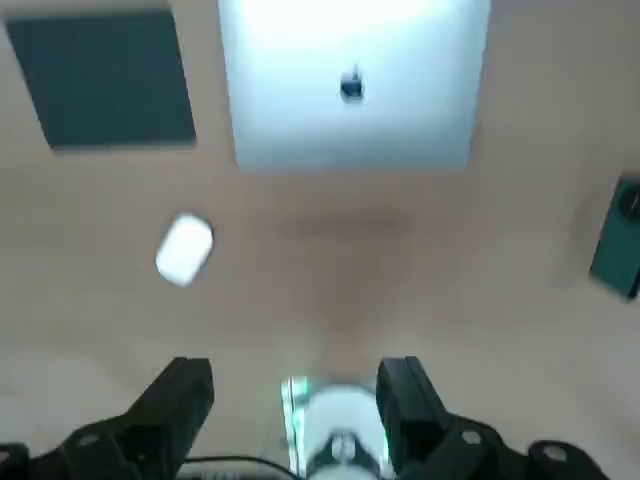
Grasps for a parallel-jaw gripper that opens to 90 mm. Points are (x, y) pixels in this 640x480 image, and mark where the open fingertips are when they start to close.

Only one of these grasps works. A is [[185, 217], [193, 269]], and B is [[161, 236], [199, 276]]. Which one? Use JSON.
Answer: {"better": "B", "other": "finger_hits_object"}

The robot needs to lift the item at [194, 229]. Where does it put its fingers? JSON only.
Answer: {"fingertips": [[163, 231], [212, 260]]}

